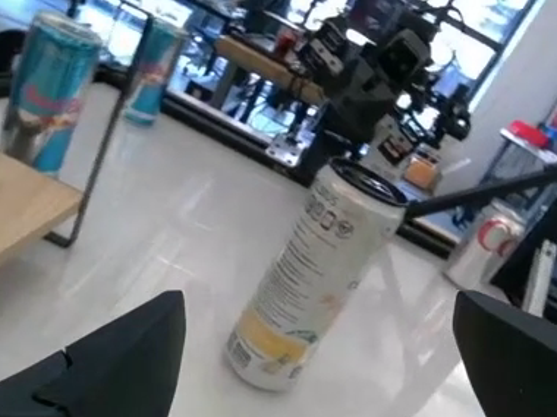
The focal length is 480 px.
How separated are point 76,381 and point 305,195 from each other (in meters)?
0.674

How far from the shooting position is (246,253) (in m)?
0.481

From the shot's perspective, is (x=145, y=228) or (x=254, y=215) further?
(x=254, y=215)

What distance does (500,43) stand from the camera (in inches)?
181.19

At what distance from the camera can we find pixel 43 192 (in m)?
0.318

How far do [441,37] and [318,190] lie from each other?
404 mm

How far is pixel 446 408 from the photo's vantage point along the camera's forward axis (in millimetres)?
406

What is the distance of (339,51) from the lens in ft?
1.853

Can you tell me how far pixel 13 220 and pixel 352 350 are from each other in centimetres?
28.9

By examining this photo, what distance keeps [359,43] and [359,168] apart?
1.084 ft

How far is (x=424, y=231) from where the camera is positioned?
0.791 meters

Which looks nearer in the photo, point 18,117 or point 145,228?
point 18,117

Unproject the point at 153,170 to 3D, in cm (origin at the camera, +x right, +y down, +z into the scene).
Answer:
(-14.4, -4.3, 54.9)

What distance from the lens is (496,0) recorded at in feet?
14.883

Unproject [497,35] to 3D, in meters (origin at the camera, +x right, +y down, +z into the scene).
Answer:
(2.098, -1.652, 4.602)

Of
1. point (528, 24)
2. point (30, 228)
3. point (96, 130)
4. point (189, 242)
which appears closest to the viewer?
point (30, 228)

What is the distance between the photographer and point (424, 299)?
59.5cm
